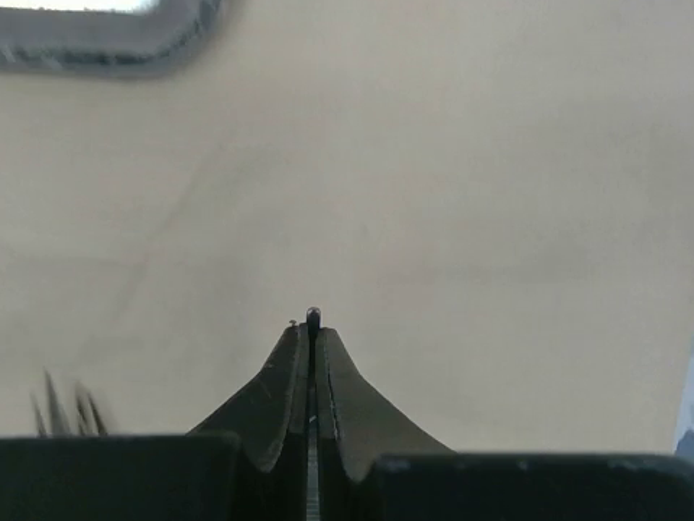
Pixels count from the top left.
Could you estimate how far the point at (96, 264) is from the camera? 215 mm or so.
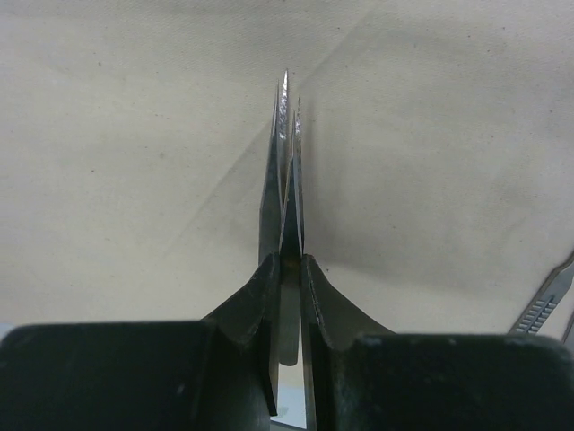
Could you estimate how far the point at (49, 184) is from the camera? 167 mm or so.
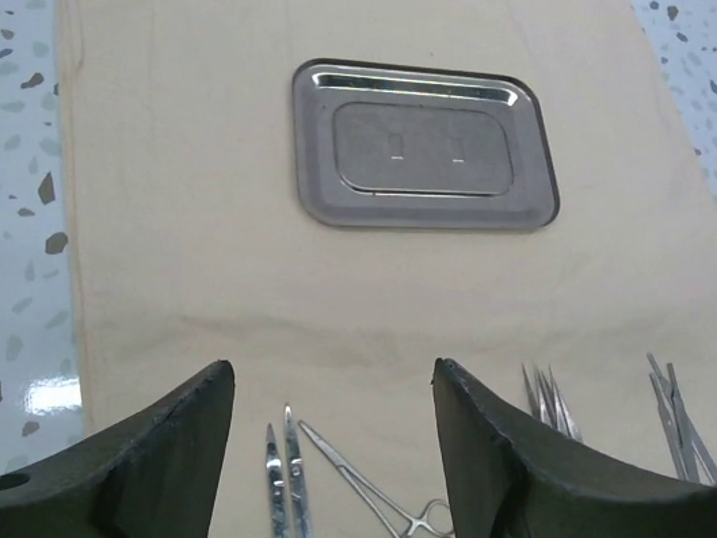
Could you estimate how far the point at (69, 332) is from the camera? 370 mm or so.
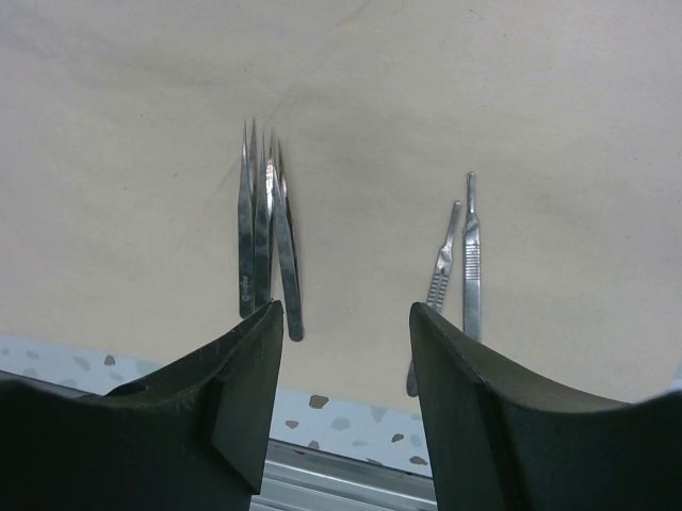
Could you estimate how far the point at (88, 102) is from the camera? 255 mm or so.
